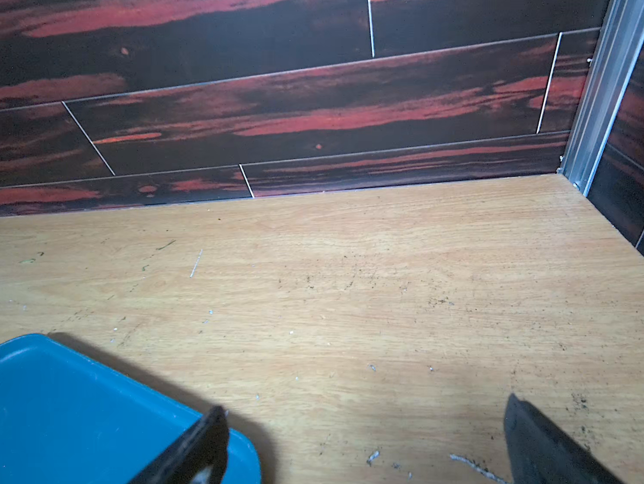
<question>What's the left-right separation from the fingertips to the blue tray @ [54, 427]? Reply in plain English.</question>
<answer>22.8 cm to the left, approximately.</answer>
<question>To get the blue tray straight ahead of the gripper, up or down in its camera view? Reply in plain English.</question>
<answer>The gripper should go down.</answer>
<question>Along the line the hand is pointing, how far ahead of the fingertips does the blue tray lie? Reply in plain English.</question>
<answer>About 7.3 cm, forward only.</answer>
